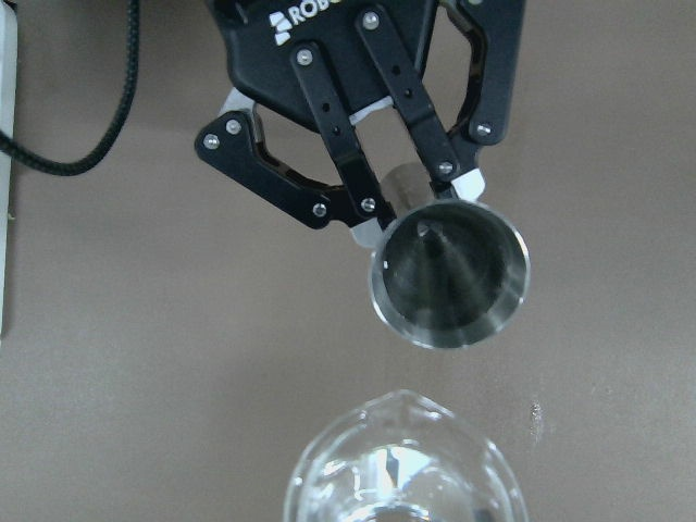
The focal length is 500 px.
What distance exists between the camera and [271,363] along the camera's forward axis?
1.210ft

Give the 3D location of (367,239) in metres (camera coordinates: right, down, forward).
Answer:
(0.007, -0.007, 0.192)

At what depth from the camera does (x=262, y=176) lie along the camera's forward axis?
0.18 metres

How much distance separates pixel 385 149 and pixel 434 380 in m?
0.17

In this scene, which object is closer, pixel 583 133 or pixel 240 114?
pixel 240 114

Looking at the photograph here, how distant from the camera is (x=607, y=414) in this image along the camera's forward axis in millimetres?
365

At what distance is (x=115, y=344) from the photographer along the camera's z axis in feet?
1.21

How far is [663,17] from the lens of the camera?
0.36m

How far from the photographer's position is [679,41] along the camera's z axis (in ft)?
1.18

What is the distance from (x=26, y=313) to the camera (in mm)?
370

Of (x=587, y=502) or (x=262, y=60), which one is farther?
(x=587, y=502)

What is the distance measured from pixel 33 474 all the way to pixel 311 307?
0.797 ft

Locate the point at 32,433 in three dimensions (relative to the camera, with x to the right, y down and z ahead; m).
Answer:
(-0.236, 0.129, 0.372)

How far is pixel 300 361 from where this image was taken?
36.8 cm

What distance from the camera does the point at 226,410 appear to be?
0.37 meters

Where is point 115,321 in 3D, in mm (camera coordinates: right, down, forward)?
(-172, 46, 370)

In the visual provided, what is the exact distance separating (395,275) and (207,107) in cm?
26.5

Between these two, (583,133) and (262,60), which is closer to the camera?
(262,60)

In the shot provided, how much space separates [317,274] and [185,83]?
16.9 centimetres

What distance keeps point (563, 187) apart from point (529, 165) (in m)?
0.03

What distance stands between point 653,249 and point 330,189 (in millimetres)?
287
